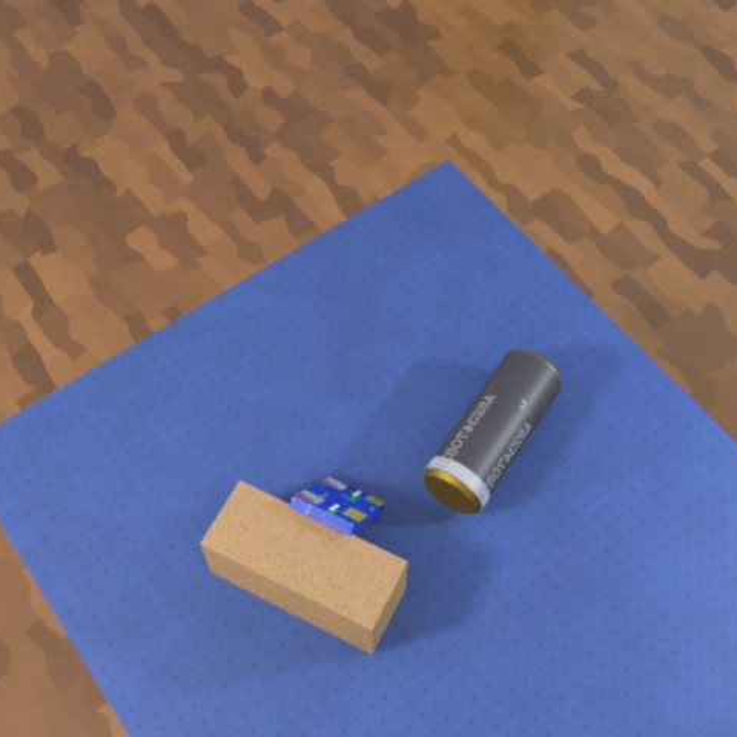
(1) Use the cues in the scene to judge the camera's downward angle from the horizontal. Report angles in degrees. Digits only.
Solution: 60
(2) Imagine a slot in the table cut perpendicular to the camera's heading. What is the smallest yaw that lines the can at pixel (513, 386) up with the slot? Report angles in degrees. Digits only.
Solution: 56
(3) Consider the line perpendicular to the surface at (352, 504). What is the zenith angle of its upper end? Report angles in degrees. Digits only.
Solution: 52
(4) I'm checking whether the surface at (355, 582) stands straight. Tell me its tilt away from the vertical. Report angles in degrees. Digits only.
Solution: 90
